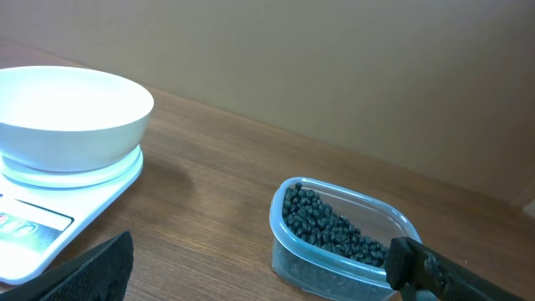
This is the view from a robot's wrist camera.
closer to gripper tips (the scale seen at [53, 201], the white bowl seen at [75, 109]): scale
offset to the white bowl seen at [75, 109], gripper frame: left by 0.253 m, down by 0.028 m, forward by 0.273 m
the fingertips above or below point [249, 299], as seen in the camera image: above
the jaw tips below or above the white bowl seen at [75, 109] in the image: below
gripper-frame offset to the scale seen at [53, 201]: left by 0.209 m, down by 0.085 m, forward by 0.145 m
